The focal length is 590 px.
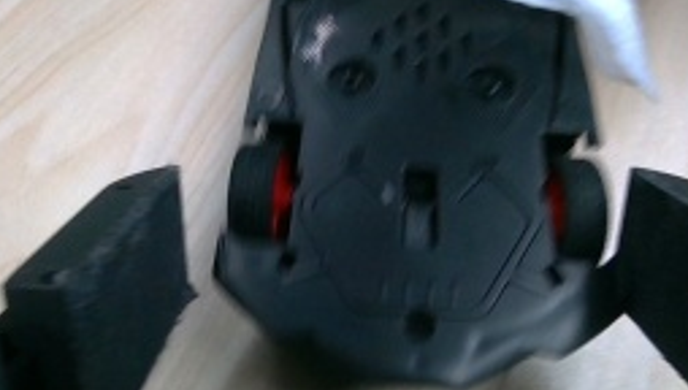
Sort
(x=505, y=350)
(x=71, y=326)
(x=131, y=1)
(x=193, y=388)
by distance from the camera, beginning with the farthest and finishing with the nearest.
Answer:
1. (x=131, y=1)
2. (x=193, y=388)
3. (x=505, y=350)
4. (x=71, y=326)

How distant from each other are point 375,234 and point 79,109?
3.82 inches

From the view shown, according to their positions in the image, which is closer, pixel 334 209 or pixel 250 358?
pixel 334 209

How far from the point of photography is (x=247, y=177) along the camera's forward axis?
0.092 m

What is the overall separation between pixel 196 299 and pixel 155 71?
0.215 feet

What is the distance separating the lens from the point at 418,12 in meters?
0.105

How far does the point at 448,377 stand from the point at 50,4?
15.3 centimetres

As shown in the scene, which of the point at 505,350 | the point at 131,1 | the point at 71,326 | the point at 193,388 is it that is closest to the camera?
the point at 71,326

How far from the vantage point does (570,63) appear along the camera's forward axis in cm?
10.0

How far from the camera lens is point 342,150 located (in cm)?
9.5

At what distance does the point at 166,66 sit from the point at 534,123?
102 millimetres

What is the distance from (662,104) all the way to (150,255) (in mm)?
139

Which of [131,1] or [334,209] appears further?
[131,1]

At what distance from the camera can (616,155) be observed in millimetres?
147

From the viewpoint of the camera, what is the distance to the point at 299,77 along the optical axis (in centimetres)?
10.1

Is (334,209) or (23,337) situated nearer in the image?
(23,337)

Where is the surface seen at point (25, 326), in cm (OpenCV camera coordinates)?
(-3.3, 1.4, 6.3)

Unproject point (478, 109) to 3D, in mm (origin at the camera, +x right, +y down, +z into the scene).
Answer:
(22, -14, 96)

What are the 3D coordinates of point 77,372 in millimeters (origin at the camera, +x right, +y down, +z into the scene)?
(-28, 19, 64)

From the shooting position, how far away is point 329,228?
0.091 m

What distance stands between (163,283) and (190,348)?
0.039m

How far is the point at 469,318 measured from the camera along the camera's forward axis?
0.278 feet

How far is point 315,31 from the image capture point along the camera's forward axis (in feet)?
0.344
